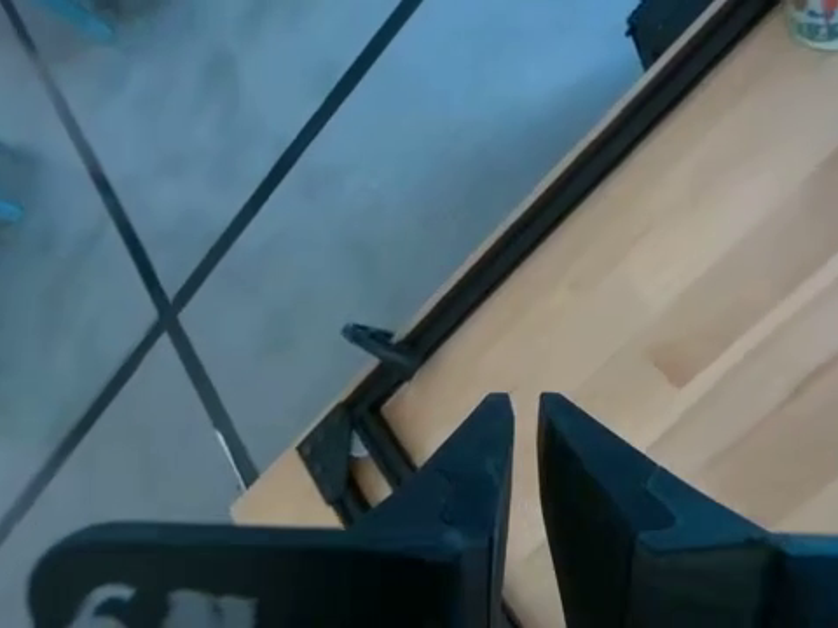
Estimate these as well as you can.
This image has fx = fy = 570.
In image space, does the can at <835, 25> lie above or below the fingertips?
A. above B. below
A. above
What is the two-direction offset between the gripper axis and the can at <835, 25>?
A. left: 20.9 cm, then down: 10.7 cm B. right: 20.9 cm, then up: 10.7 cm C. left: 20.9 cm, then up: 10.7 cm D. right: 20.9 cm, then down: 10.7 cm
B. right: 20.9 cm, then up: 10.7 cm
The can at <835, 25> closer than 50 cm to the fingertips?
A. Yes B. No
A. Yes
